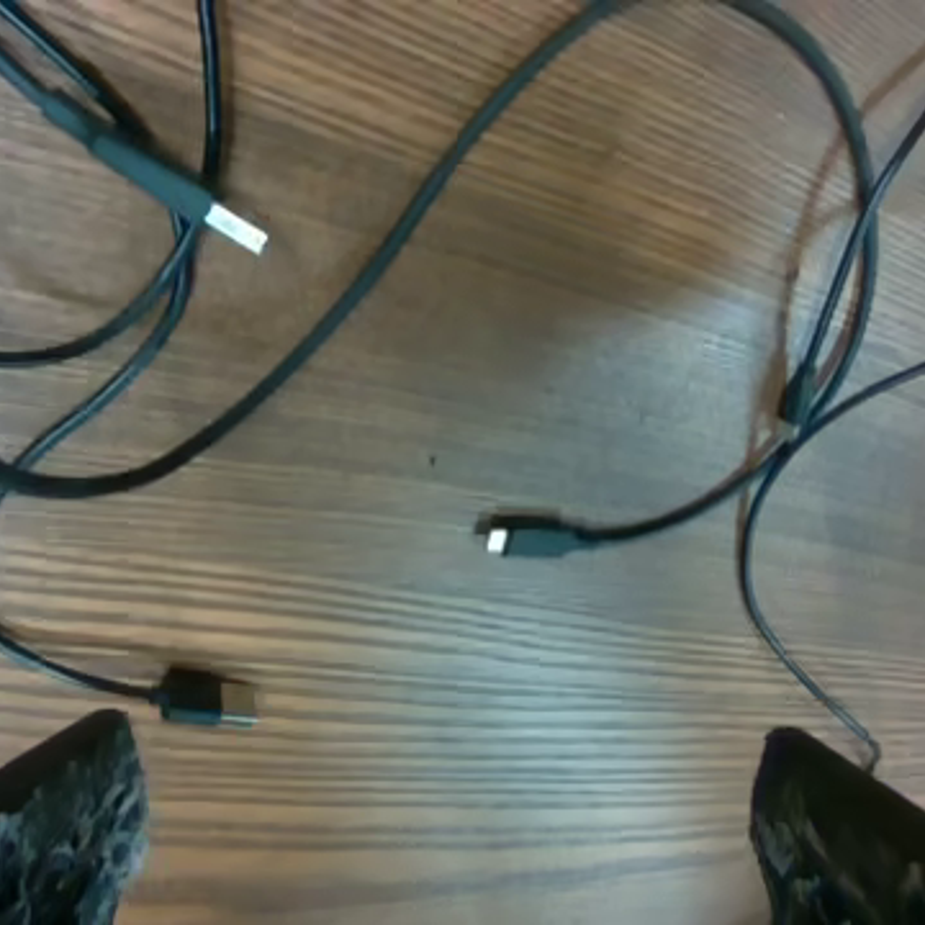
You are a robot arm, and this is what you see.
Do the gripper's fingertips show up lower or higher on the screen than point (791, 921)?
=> higher
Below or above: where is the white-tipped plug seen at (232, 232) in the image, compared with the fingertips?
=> above
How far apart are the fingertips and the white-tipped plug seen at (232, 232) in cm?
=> 14.1 centimetres
